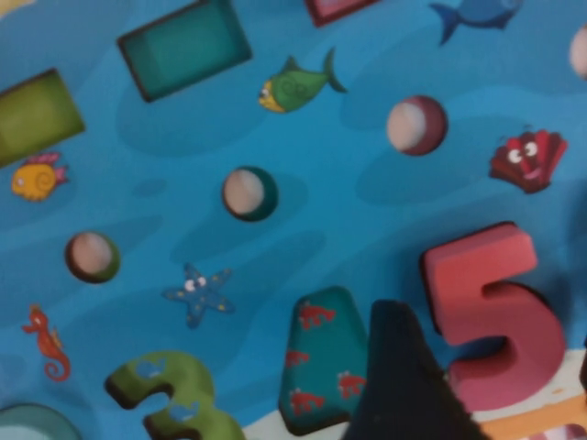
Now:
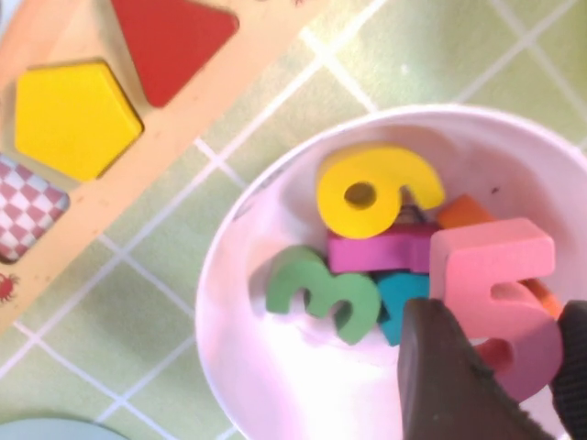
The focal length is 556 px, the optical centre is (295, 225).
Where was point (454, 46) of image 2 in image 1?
out of view
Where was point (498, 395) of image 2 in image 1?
on the gripper
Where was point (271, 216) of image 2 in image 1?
out of view
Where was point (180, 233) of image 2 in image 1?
out of view
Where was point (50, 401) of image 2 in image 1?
out of view
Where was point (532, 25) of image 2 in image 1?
out of view
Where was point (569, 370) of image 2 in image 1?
on the gripper
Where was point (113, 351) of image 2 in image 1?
out of view
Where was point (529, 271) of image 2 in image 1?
moved
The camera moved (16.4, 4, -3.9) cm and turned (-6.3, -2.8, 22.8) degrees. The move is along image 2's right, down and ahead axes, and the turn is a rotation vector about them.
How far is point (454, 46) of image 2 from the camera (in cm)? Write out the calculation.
In image 1: out of view, so can't triangulate
Depth: about 17.5 cm
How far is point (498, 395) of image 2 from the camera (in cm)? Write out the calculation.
In image 1: it moves with the camera, so can't triangulate
Depth: about 7.5 cm
